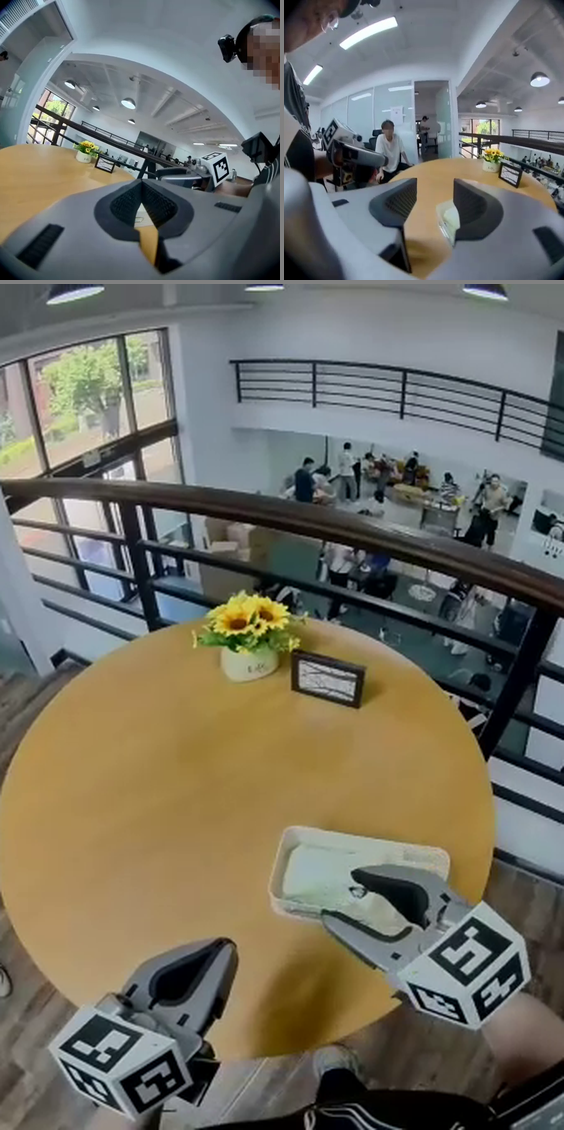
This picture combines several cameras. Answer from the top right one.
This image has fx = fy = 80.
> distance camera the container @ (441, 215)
The camera is 0.17 meters from the container @ (441, 215).
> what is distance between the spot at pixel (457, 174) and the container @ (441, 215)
Roughly 0.38 meters.
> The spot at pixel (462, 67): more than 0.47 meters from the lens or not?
yes
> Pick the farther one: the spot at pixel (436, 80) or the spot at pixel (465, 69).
The spot at pixel (436, 80) is the more distant one.
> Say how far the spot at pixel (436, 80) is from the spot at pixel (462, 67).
It's about 0.63 meters.
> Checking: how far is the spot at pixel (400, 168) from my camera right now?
I'd say 1.37 meters.
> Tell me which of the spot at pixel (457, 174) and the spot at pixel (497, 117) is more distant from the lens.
The spot at pixel (497, 117), it's more distant.
